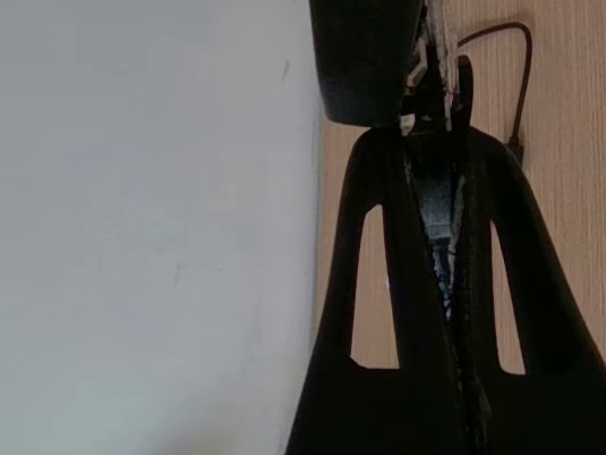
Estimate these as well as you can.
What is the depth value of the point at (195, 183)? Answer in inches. 20.5 inches
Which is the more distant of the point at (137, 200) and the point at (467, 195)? the point at (137, 200)
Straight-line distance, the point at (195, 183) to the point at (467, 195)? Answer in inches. 16.9 inches
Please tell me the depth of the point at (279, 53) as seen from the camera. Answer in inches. 22.3 inches
